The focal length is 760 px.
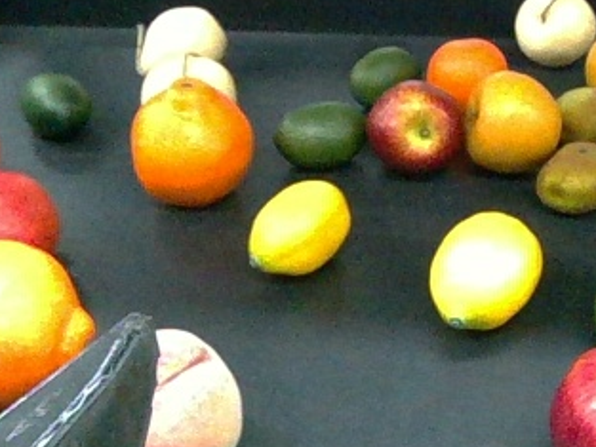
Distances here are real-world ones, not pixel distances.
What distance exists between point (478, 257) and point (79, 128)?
44.0 centimetres

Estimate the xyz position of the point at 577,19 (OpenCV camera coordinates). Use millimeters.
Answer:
(313, -228, 806)

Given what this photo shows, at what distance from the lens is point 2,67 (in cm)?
90.6

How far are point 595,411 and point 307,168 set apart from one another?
384mm

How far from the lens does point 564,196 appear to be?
578 millimetres

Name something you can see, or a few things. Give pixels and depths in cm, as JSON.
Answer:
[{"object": "peach", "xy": [185, 411], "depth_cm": 37.6}, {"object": "smaller yellow oval fruit", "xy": [299, 229], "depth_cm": 53.5}, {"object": "lemon", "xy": [488, 269], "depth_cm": 47.7}]

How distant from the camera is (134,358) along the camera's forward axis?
3.74 inches

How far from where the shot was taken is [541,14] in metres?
0.817

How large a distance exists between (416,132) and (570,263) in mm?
174

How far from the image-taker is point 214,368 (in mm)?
399

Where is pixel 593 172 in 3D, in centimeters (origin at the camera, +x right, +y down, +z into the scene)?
(23.4, -4.0, 57.6)

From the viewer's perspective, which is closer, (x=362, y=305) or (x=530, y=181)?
(x=362, y=305)

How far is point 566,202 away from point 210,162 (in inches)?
11.12

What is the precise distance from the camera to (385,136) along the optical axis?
64.3cm

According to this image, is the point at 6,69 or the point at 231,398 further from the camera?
the point at 6,69

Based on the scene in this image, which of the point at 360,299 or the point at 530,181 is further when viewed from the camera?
the point at 530,181

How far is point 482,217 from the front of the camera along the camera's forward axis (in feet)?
1.702

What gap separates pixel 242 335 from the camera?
20.24 inches
